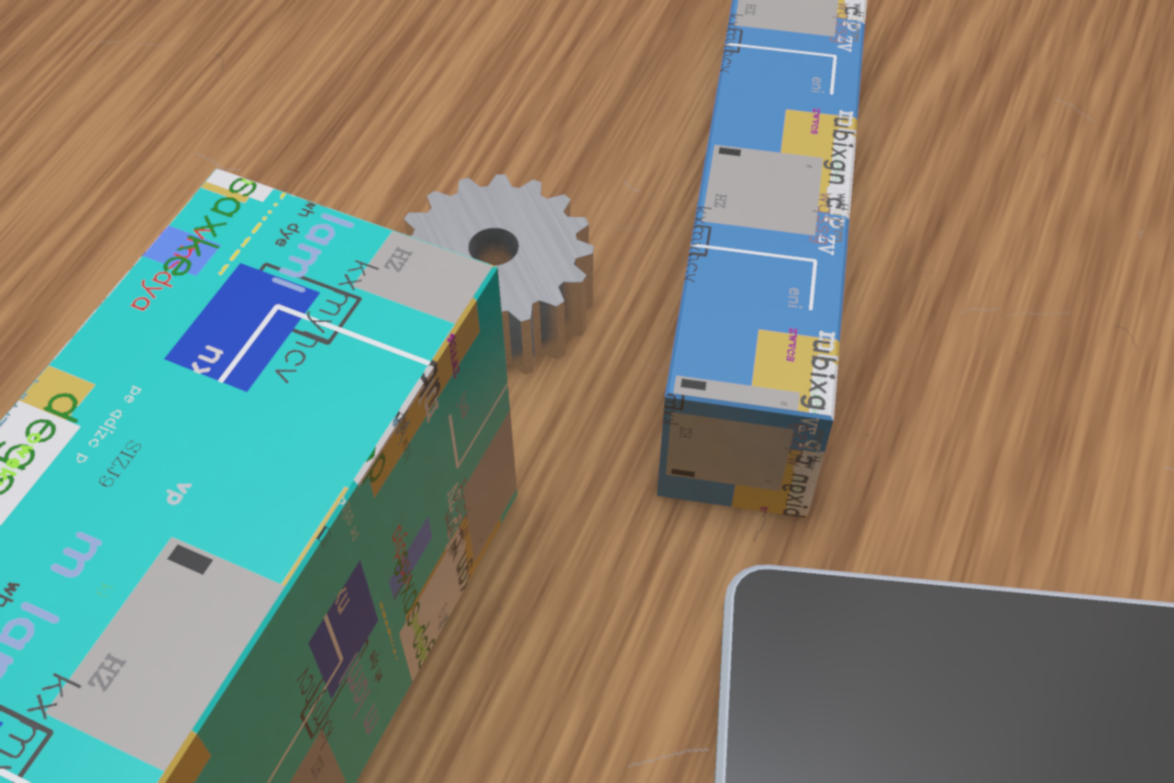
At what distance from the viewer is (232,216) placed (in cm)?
27.6

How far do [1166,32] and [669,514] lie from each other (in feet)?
0.845

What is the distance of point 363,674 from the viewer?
27.8cm

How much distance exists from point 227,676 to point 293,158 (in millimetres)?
234

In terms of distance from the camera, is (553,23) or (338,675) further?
(553,23)

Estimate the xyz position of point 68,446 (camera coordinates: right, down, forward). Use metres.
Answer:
(-0.096, 0.010, 0.243)

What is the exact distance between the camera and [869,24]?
0.451 m

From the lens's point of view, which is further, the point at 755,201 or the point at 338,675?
the point at 755,201

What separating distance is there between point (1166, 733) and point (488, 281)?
0.183 metres

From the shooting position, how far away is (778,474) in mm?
324

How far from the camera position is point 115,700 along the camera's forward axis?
215 mm

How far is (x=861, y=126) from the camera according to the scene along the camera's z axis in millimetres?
423

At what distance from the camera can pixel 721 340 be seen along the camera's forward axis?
31.4 centimetres

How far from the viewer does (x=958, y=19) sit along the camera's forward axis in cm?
45.3

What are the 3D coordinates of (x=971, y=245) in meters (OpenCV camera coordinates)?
(0.115, -0.044, 0.393)

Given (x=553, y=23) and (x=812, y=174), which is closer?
(x=812, y=174)

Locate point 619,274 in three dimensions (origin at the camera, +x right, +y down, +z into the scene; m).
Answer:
(0.010, -0.034, 0.387)

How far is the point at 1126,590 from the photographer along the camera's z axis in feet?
1.076

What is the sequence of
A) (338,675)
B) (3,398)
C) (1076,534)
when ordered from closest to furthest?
(338,675), (1076,534), (3,398)

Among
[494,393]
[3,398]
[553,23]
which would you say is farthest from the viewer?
[553,23]

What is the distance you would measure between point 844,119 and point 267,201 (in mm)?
162
